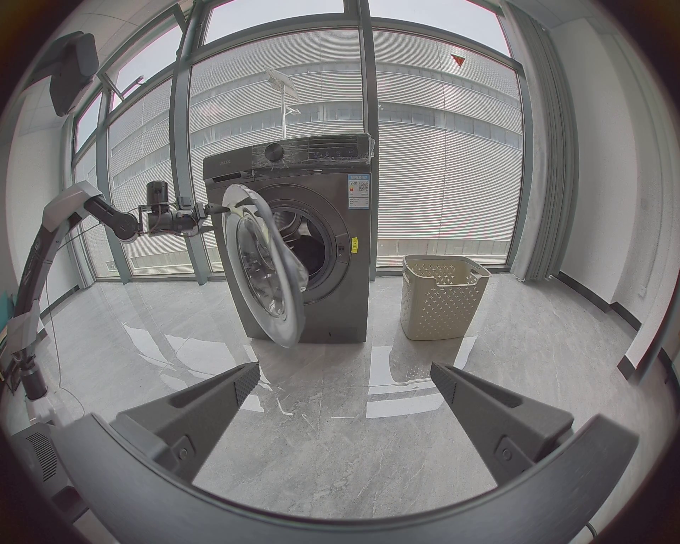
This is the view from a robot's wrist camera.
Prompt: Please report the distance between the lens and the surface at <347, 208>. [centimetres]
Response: 56.9

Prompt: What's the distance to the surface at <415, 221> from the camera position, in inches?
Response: 52.6

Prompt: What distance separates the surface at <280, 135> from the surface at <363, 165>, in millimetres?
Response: 994

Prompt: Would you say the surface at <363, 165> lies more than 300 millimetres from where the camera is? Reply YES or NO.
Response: YES

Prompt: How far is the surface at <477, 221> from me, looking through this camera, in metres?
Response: 1.324

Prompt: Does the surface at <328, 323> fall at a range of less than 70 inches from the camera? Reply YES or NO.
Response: YES

